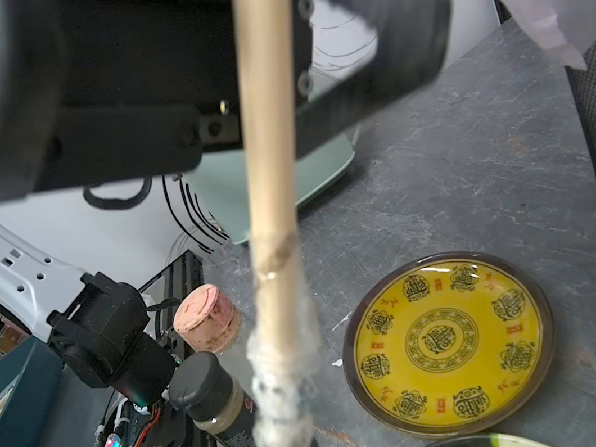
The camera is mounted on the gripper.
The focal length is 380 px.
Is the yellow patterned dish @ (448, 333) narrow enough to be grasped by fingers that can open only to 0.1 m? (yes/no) No
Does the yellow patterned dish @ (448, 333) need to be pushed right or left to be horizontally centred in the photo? Left
